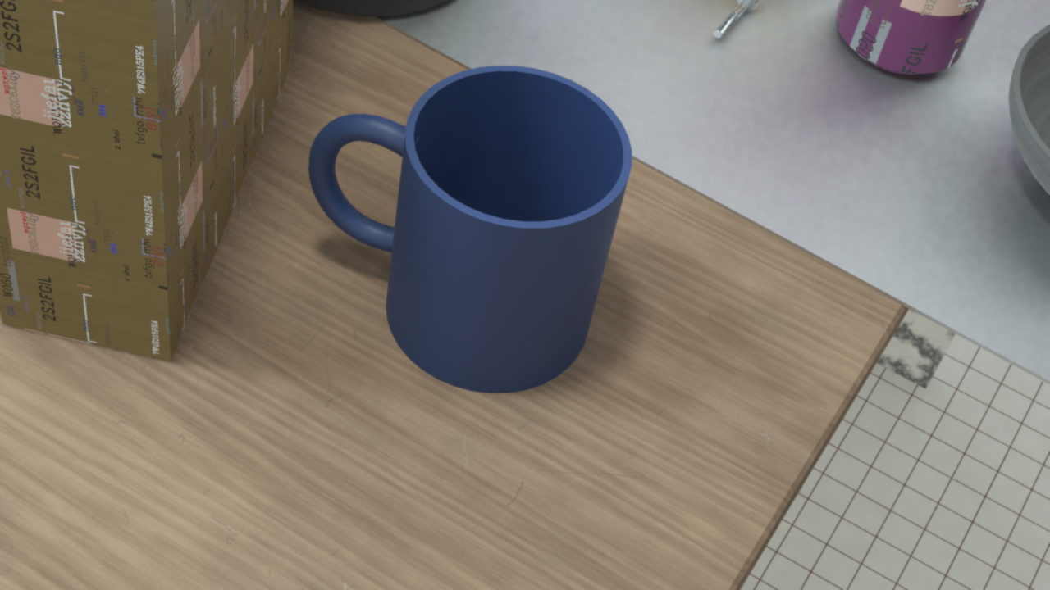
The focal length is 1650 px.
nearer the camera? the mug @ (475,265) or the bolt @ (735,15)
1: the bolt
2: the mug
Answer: 2
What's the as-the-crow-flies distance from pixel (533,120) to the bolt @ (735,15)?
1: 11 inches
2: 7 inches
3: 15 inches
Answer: 2
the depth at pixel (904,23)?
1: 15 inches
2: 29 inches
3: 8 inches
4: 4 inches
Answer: 2
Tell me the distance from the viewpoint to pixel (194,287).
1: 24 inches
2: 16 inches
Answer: 1
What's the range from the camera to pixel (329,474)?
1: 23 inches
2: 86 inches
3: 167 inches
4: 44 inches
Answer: 1
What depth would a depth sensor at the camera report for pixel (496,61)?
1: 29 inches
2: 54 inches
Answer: 1
